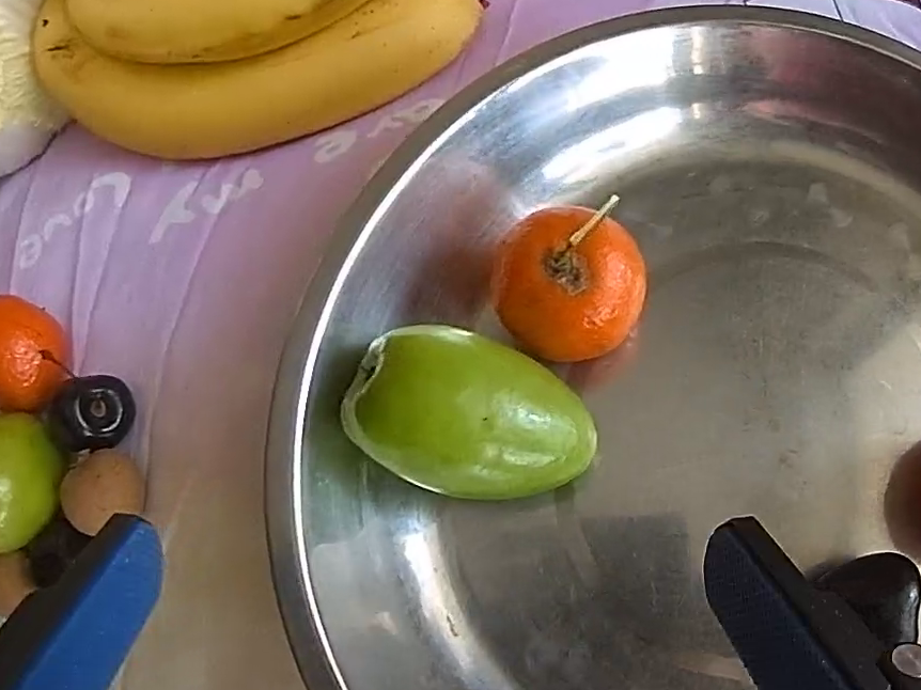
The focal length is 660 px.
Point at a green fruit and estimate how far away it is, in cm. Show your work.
Pixel: (459, 414)
Edges: (437, 492), (507, 348)
Apparent size = √((507 - 437)² + (492 - 348)²) = 160 px
True size ≈ 3.4 cm
Distance from the camera = focal length × true size / apparent size = 660 × 3.4 / 160 = 14.0 cm
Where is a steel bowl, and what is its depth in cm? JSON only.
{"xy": [875, 261], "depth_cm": 15.0}
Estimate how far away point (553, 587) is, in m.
0.14
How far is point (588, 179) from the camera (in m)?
0.17
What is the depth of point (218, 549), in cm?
16.4
